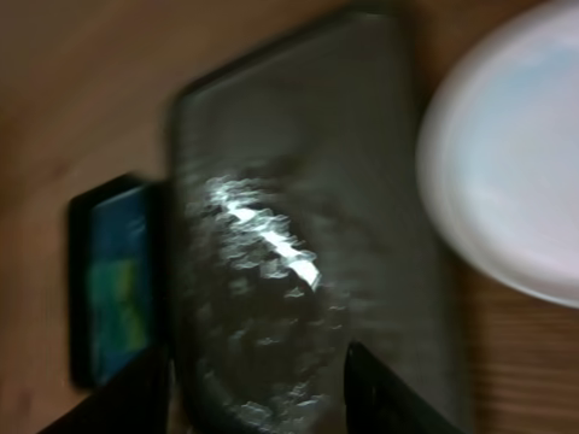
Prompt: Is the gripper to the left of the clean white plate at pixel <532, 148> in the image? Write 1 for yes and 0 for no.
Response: 1

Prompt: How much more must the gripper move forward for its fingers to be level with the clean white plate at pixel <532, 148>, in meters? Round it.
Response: 0.19 m or so.

